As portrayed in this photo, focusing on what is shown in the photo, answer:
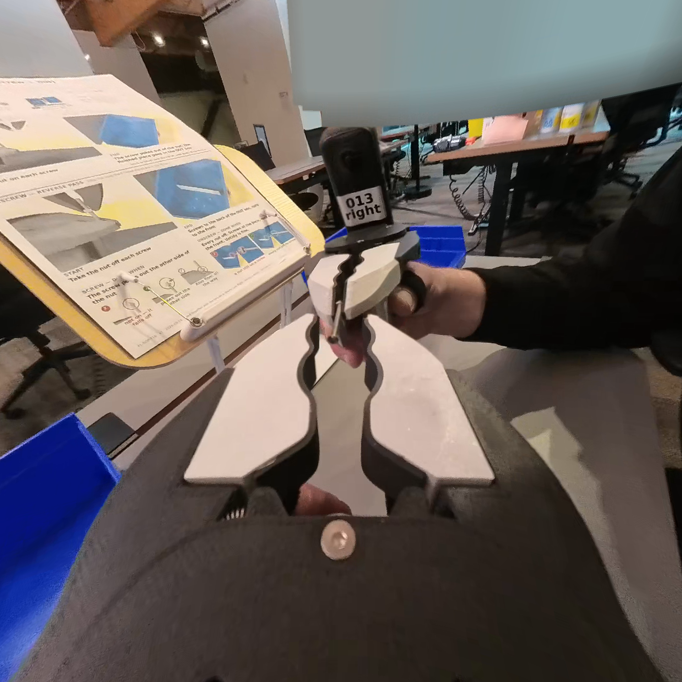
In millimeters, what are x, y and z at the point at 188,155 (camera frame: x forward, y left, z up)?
(405, 217, 262)

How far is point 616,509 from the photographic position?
25.3 cm

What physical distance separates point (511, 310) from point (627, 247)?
126mm

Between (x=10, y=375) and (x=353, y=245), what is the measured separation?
120.93 inches

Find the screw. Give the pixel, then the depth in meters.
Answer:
(335, 321), 0.146 meters

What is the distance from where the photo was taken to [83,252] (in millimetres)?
291

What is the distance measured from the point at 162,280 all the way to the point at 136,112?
11.72 inches

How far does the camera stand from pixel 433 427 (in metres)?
0.074

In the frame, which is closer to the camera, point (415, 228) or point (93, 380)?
point (415, 228)

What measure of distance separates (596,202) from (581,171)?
1.108 m

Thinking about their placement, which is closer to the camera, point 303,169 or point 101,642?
point 101,642

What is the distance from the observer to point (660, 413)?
34.5cm

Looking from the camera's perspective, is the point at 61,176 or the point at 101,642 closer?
the point at 101,642

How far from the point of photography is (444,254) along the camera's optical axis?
0.618 meters

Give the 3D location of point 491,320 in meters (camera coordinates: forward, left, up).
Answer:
(0.329, -0.173, 0.023)

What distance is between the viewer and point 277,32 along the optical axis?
4.995 m

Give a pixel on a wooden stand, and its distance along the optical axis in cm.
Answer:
(115, 351), 27.2 cm

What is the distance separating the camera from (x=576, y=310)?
0.339m

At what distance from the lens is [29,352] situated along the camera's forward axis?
7.663 feet
